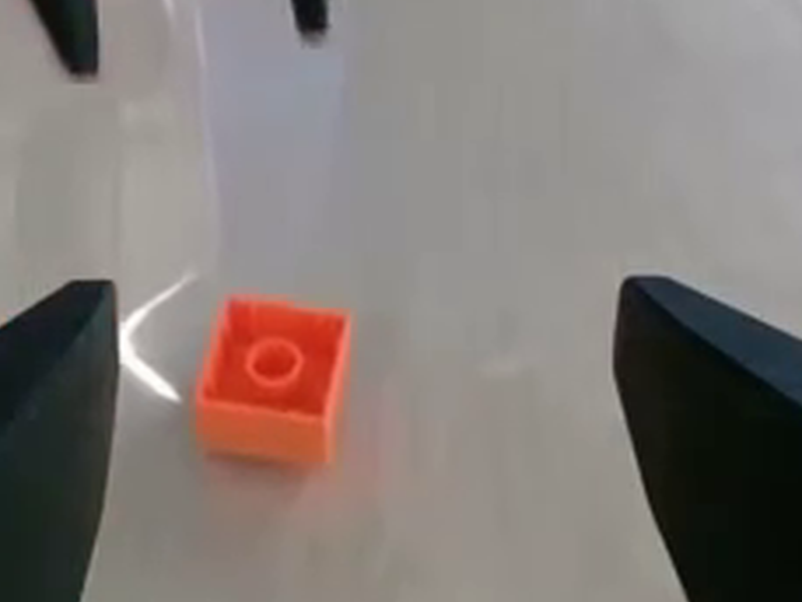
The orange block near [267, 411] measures 3.2 centimetres across.
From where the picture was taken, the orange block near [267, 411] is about 26.0 centimetres away.
